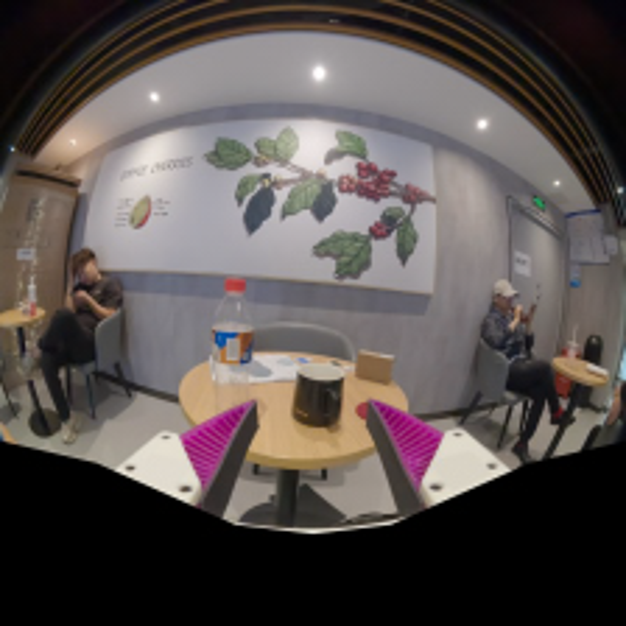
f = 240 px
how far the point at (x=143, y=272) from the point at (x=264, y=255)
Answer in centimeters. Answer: 96.5 cm.
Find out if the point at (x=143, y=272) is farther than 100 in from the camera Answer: No.
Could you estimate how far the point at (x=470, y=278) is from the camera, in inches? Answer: 64.1 in.
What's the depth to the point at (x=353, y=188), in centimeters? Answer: 147.5 cm.
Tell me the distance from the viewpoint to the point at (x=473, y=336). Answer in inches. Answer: 66.7 in.
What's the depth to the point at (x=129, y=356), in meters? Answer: 1.581 m.
